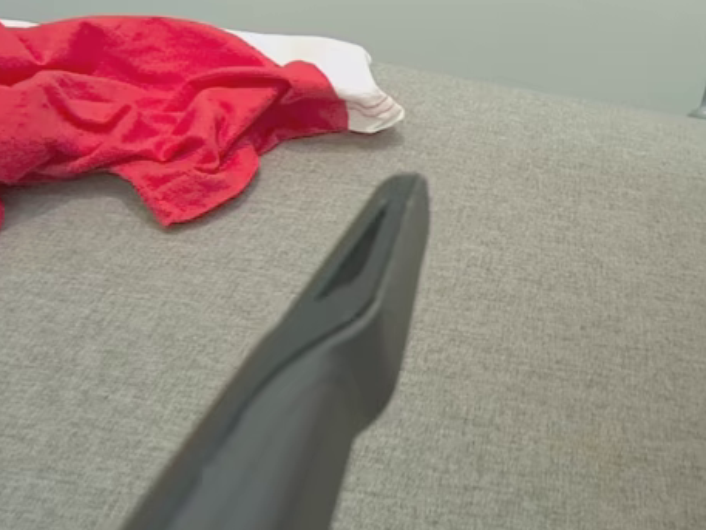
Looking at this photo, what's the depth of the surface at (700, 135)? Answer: Roughly 40.3cm from the viewpoint.
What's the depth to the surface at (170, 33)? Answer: 39.8cm.
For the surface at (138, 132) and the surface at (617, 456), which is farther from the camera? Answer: The surface at (138, 132) is the more distant one.
